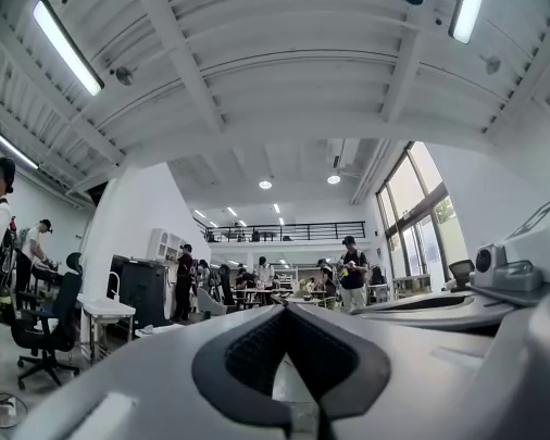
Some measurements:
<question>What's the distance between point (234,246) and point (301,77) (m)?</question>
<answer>About 5.79 meters</answer>
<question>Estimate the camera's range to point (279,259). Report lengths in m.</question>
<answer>About 6.34 meters</answer>
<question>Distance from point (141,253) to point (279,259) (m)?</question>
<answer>About 4.66 meters</answer>
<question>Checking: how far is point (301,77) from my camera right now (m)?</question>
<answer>About 1.24 meters</answer>
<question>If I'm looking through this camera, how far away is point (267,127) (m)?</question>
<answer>About 1.61 meters</answer>
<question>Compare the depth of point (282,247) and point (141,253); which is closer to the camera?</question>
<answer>Point (141,253)</answer>
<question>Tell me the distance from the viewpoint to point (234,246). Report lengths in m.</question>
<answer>About 6.22 meters</answer>
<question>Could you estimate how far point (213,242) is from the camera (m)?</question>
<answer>About 6.33 meters</answer>
